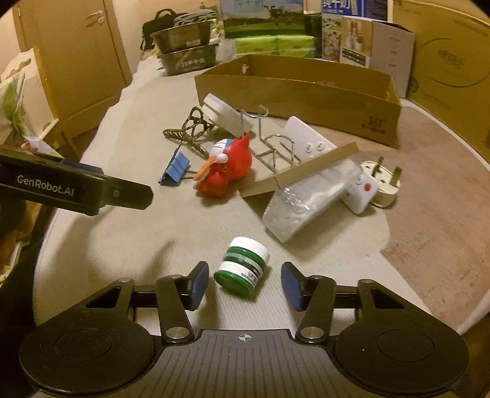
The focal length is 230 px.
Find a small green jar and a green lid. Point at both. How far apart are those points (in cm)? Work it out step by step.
Small green jar: pixel (245, 260), depth ~ 15.1 cm
Green lid: pixel (232, 282), depth ~ 14.9 cm
Gap across the image ~ 1.8 cm
Depth gap = 15.1 - 14.9 = 0.2 cm
Distance = sqrt(gap across the image**2 + depth gap**2) = sqrt(1.8**2 + 0.2**2) = 1.8 cm
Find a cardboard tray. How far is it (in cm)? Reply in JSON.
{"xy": [354, 100], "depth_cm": 25.3}
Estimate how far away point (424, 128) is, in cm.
31.1
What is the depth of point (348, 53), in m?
0.407
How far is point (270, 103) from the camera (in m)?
0.320
